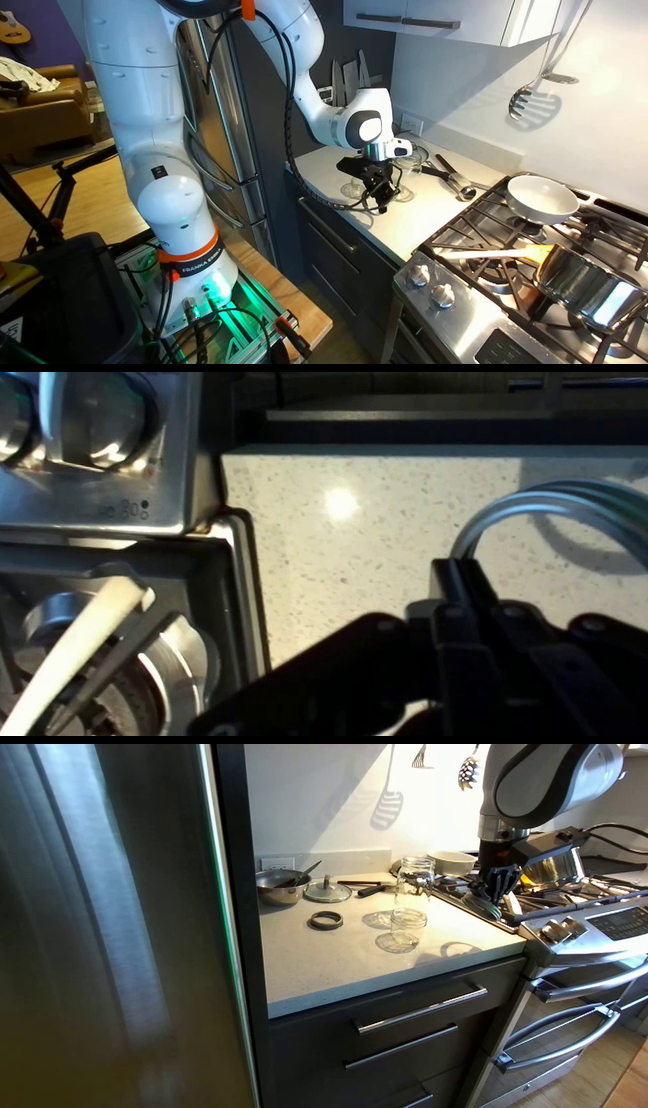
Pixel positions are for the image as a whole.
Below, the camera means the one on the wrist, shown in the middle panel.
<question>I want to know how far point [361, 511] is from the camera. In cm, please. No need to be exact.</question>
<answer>25 centimetres</answer>
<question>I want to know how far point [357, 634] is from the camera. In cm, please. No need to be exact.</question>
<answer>12 centimetres</answer>
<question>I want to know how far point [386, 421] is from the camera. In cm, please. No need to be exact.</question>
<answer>27 centimetres</answer>
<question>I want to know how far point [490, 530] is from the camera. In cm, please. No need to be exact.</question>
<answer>23 centimetres</answer>
